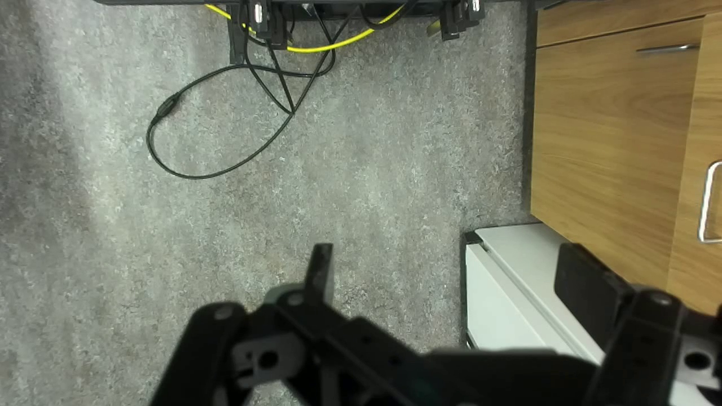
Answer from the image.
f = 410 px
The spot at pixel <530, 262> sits 3.6 ft from the camera.
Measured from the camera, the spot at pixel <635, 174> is 2.4 ft away.
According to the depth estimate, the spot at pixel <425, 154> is 4.2 ft from the camera.
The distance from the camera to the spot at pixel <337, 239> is 4.5 ft.
